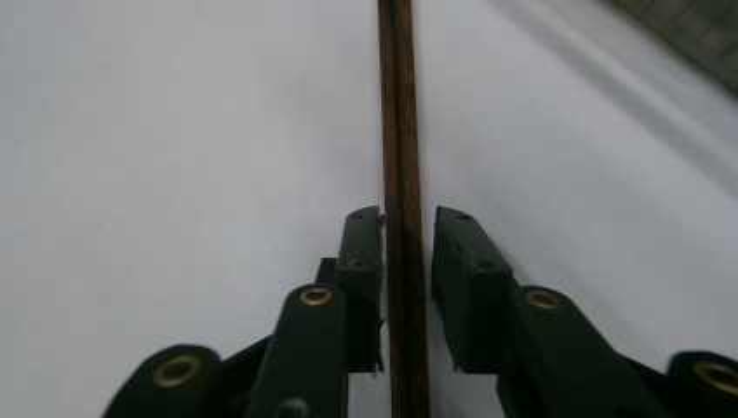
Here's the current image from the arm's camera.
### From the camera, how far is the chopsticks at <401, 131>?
0.122 m

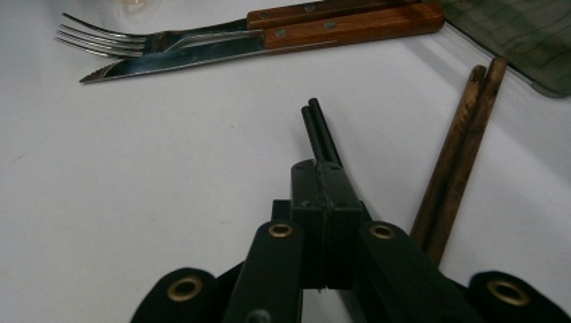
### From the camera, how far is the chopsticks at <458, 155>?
0.120 m

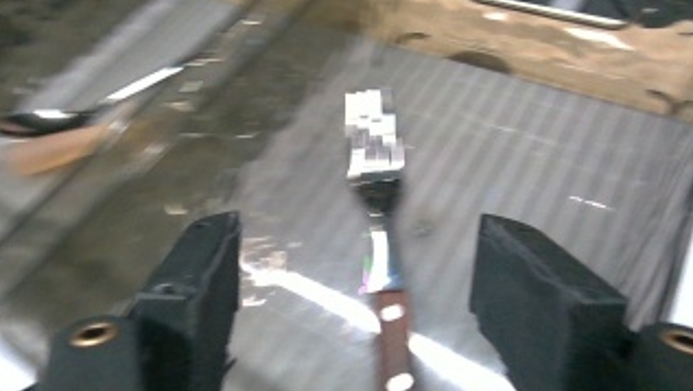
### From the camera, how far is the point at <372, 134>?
0.250 m

